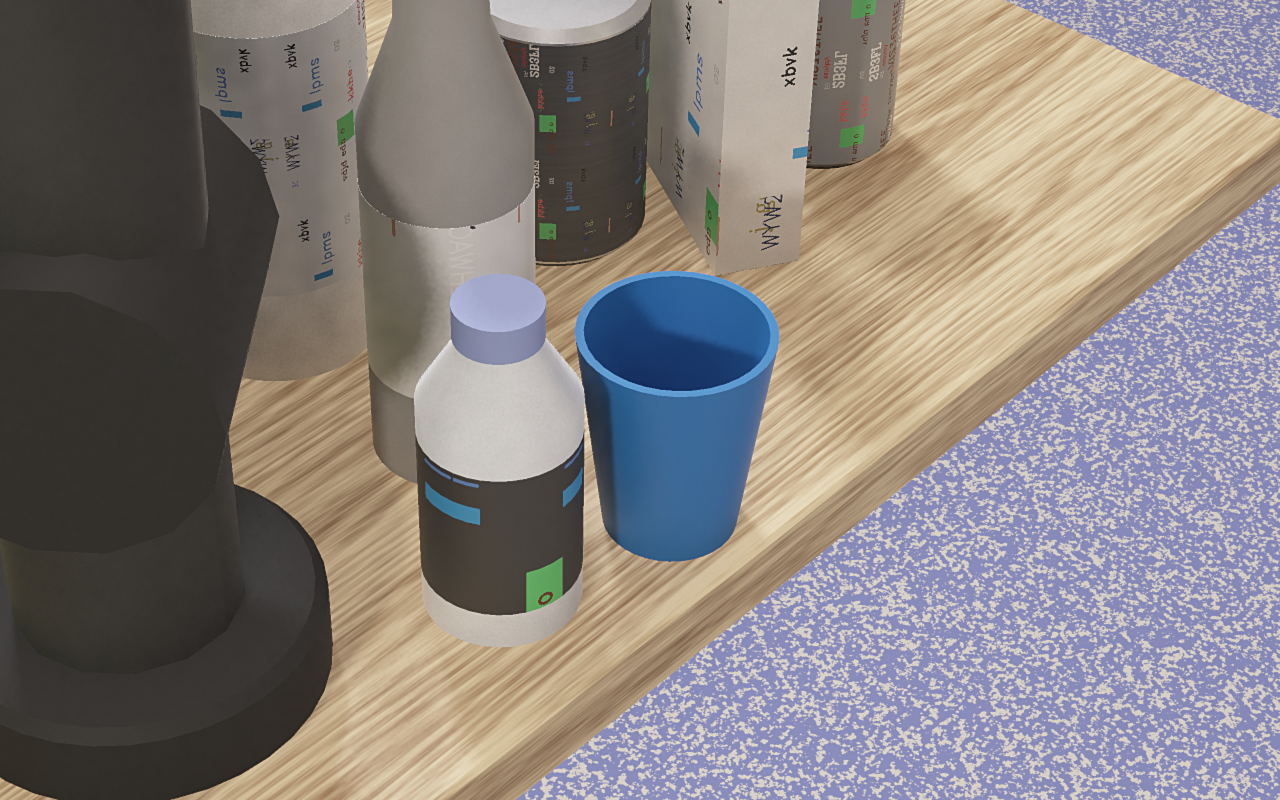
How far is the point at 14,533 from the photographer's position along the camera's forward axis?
729mm

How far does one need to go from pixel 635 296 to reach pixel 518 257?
0.143 ft

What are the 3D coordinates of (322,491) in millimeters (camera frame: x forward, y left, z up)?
(907, 114, -33)

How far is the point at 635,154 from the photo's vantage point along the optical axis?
0.998 meters

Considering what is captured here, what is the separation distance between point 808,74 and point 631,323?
0.146 meters

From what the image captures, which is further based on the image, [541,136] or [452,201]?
[541,136]

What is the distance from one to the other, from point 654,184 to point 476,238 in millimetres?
230

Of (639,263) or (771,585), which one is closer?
(771,585)

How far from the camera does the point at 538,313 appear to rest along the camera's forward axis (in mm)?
787

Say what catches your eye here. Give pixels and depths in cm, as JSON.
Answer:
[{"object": "bottle", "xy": [500, 470], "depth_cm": 79.9}, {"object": "can", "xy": [583, 118], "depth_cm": 96.8}]

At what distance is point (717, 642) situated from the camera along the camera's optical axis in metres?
2.155

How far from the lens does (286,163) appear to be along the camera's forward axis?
894 mm

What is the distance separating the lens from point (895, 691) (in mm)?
2115

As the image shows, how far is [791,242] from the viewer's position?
1014 millimetres

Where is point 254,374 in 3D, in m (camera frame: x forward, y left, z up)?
(0.953, 0.145, 0.010)

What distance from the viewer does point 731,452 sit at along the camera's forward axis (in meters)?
0.852

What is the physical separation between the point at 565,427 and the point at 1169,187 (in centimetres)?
37.6

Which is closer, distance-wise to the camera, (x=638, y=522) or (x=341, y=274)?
(x=638, y=522)
